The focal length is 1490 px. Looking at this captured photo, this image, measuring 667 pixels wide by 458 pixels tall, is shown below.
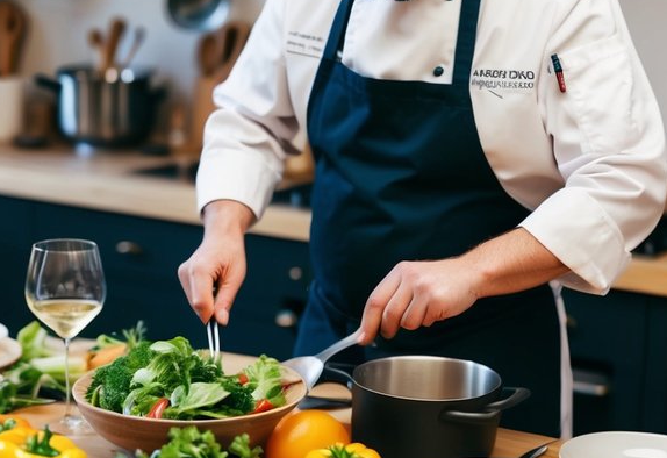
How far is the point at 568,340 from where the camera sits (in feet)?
9.66

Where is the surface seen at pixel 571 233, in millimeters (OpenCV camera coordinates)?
(310, 5, 1965)

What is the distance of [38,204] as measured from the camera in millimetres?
3605

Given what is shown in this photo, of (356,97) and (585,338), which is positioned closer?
(356,97)

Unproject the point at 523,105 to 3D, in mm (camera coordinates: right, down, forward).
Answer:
(271, -177, 2146)

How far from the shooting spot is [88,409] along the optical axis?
5.37 feet

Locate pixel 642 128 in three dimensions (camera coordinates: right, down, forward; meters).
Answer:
(0.42, -0.14, 2.04)

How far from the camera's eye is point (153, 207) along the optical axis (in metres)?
3.40

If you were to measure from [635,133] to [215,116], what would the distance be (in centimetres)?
71

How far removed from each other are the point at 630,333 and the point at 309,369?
48.0 inches

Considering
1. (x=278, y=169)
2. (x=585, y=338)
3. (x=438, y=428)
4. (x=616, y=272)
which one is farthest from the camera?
(x=585, y=338)

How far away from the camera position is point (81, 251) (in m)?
1.78

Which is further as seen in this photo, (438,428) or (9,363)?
(9,363)

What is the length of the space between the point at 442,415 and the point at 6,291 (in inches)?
91.1

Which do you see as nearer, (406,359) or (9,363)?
(406,359)

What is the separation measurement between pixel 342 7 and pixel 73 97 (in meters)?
1.77

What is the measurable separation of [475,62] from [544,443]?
627 mm

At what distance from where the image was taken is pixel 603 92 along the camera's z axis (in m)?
2.06

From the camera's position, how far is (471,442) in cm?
162

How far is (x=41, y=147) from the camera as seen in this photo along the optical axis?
4021mm

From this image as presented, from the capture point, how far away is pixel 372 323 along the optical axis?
1.83m

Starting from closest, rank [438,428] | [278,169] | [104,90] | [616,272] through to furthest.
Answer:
[438,428]
[616,272]
[278,169]
[104,90]

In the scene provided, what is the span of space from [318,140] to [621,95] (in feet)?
1.66
